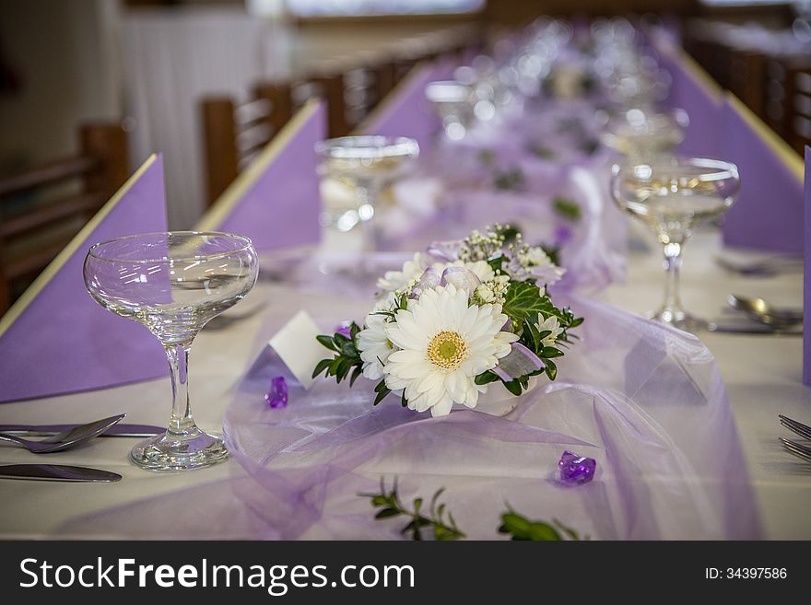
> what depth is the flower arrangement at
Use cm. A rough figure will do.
The flower arrangement sits about 90 cm away.
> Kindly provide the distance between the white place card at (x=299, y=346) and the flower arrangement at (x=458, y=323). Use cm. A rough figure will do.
~18 cm
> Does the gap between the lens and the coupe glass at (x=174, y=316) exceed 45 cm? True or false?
true
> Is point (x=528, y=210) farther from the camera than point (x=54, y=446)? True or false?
true
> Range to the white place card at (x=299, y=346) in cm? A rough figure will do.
Close to 105 cm.
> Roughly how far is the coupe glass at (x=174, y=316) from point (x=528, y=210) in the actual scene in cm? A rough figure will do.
They're about 67 cm apart.
